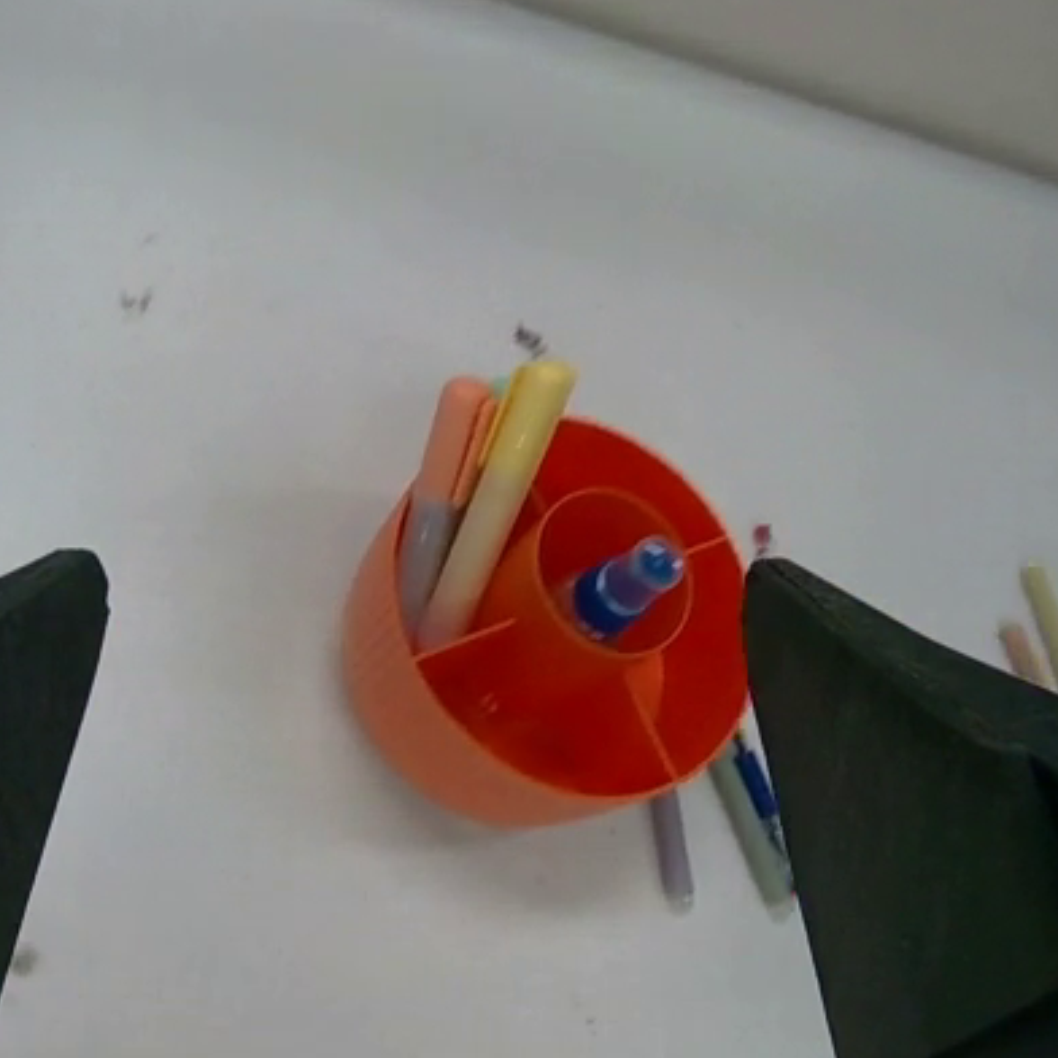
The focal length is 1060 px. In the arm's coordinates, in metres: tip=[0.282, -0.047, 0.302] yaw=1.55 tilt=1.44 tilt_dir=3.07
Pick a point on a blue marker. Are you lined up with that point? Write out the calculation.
Blue marker: at (614, 592)
Going straight down, the gripper lands at: (157, 886)
Gap right in the picture ≈ 0.112 m
Gap up in the picture ≈ 0.075 m
Picture right, in the arm's axes = (cos(yaw), sin(yaw)) = (cos(1.55), sin(1.55)) = (0.021, 1.000)
Picture up, in the arm's axes = (-sin(yaw), cos(yaw)) = (-1.000, 0.021)
Move = gap right · picture right + gap up · picture up = 0.112 · (0.021, 1.000) + 0.075 · (-1.000, 0.021) = (-0.073, 0.114) m
Target = tip + move = (0.282, -0.047) + (-0.073, 0.114) = (0.209, 0.067) m
Distance to move = √((-0.073)² + 0.114²) = 0.135 m
Lined up (within 0.02 m)? 0.135 ≥ 0.02, so no
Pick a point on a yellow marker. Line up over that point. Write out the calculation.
Yellow marker: at (541, 384)
Going straight down, the gripper lands at: (157, 886)
Gap right in the picture ≈ 0.085 m
Gap up in the picture ≈ 0.142 m
Picture right, in the arm's axes = (cos(yaw), sin(yaw)) = (cos(1.55), sin(1.55)) = (0.021, 1.000)
Picture up, in the arm's axes = (-sin(yaw), cos(yaw)) = (-1.000, 0.021)
Move = gap right · picture right + gap up · picture up = 0.085 · (0.021, 1.000) + 0.142 · (-1.000, 0.021) = (-0.140, 0.088) m
Target = tip + move = (0.282, -0.047) + (-0.140, 0.088) = (0.142, 0.041) m
Distance to move = √((-0.140)² + 0.088²) = 0.165 m
Already lined up (within 0.02 m)? 0.165 ≥ 0.02, so no
